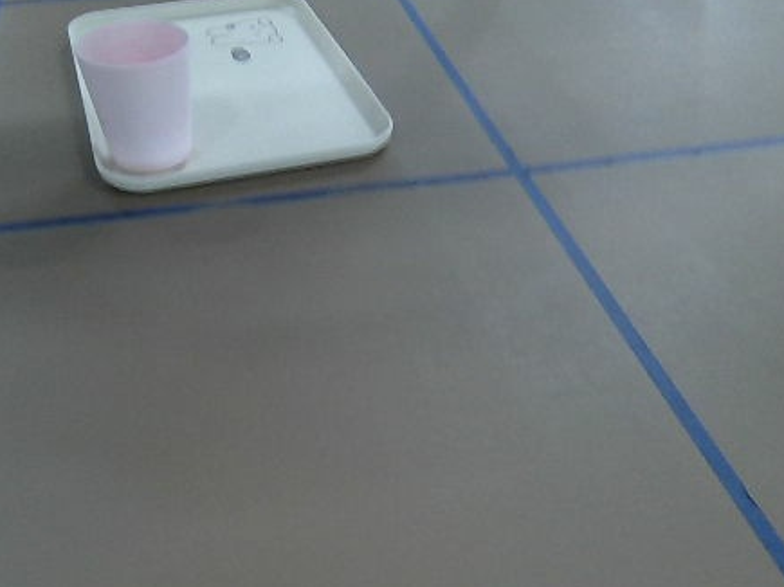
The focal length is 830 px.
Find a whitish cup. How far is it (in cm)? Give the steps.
Location: (134, 60)
Edges: (130, 20), (136, 171)
Apparent size = √((136 - 130)² + (171 - 20)²) = 151 px
Real size ≈ 10.2 cm
Distance = focal length · real size / apparent size = 830 · 10.2 / 151 = 56.1 cm
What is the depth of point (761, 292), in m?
0.507
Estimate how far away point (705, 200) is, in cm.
57.8
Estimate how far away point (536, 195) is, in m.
0.582
